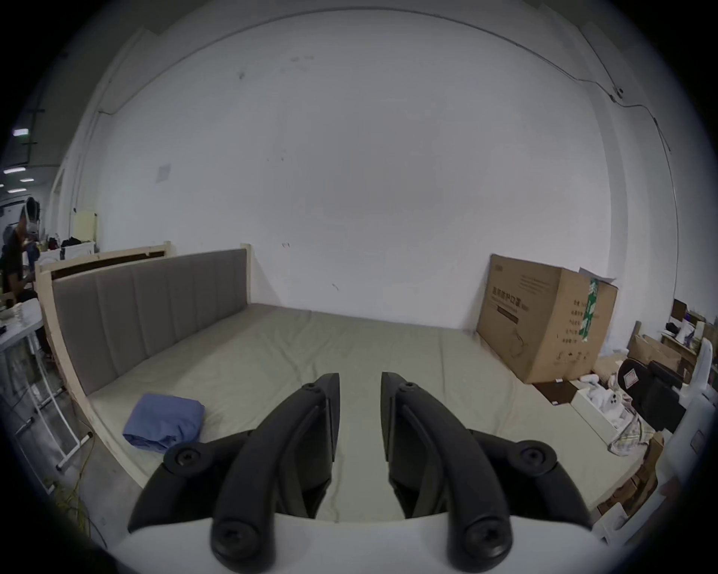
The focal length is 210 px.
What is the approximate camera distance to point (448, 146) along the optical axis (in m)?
1.021

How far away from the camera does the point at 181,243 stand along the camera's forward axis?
1289 millimetres

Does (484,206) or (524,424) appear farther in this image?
(484,206)

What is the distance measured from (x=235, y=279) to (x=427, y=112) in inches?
61.04

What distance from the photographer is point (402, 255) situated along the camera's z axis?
3.908 feet

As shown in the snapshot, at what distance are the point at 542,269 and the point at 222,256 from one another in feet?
4.963

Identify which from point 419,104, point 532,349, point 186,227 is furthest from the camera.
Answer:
point 186,227

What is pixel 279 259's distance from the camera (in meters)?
1.254

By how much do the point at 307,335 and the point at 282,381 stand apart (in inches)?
14.17

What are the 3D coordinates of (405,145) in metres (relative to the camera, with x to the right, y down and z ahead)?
(0.271, -0.833, 1.049)

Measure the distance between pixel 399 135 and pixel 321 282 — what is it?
1014 millimetres

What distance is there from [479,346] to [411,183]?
38.68 inches

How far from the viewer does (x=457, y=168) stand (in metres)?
1.049

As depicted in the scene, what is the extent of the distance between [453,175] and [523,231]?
0.595 m

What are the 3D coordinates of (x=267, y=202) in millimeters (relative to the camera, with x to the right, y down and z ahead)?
(-573, -534, 1185)

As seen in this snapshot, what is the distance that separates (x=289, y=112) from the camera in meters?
1.041

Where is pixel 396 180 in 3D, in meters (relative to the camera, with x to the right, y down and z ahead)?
(0.215, -0.614, 1.103)

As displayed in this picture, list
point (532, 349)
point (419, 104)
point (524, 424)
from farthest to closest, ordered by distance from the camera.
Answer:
1. point (419, 104)
2. point (532, 349)
3. point (524, 424)

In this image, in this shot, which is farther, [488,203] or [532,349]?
[488,203]

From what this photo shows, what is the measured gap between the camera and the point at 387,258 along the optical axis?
1202mm

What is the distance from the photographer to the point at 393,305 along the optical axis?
1.257m

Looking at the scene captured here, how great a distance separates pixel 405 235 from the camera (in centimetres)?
116.7

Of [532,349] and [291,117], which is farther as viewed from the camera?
[291,117]
